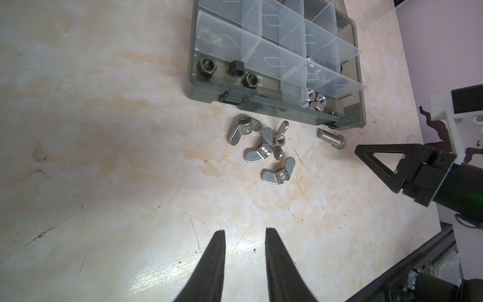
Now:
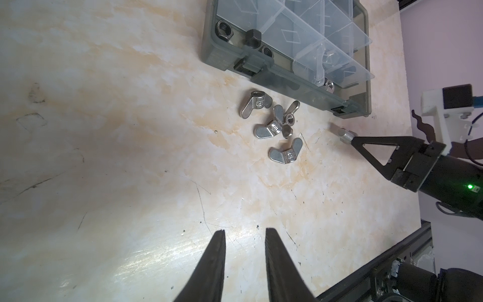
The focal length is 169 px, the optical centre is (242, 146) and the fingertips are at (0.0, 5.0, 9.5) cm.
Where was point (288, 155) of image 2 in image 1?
[281, 175]
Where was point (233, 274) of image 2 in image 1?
[231, 301]
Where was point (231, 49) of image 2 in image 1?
[210, 88]
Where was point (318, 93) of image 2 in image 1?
[305, 113]
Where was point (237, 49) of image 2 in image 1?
[216, 87]
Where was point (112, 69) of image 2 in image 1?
[105, 119]
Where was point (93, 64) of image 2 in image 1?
[87, 117]
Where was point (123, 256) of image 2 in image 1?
[122, 293]
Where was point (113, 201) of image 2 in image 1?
[111, 241]
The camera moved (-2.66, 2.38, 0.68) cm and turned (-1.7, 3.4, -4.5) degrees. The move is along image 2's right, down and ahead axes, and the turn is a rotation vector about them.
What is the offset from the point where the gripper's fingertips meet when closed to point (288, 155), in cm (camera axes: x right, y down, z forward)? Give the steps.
In image 1: (281, 175)
Lens distortion: small
Corrected for the turn = (281, 175) rotated by (1.7, -3.4, 4.5) degrees = (268, 172)
Parallax in x = 268 - 288 = -20 px
Pixels from centre = 268 - 242 = 26 px
Depth = (focal length * move right - pixels from centre * move ahead) / parallax = (169 * (-2.66) - 26 * 0.68) / (-20) = (-449.54 - 17.68) / (-20) = -467.22 / (-20) = 23.4 cm
Right of the camera ~ 6.5 cm
Down from the camera ~ 1.1 cm
Offset = (right, down, depth) - fingertips = (6.5, 1.1, 23.4) - (0.0, 5.0, 9.5) = (6.5, -3.9, 13.9) cm
Would closing now pinch that exact spot? no
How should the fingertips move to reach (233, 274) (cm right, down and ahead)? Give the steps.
In image 1: (231, 301)
Lens distortion: small
Corrected for the turn = (231, 301) rotated by (1.7, -3.4, 4.5) degrees = (210, 291)
Parallax in x = 210 - 233 = -23 px
Pixels from centre = 210 - 242 = -32 px
Depth = (focal length * move right - pixels from centre * move ahead) / parallax = (169 * (-2.66) - (-32) * 0.68) / (-23) = (-449.54 - (-21.76)) / (-23) = -427.78 / (-23) = 18.6 cm
Right of the camera ~ -1.0 cm
Down from the camera ~ 13.3 cm
Offset = (right, down, depth) - fingertips = (-1.0, 13.3, 18.6) - (0.0, 5.0, 9.5) = (-1.0, 8.3, 9.1) cm
Would closing now pinch that exact spot? no
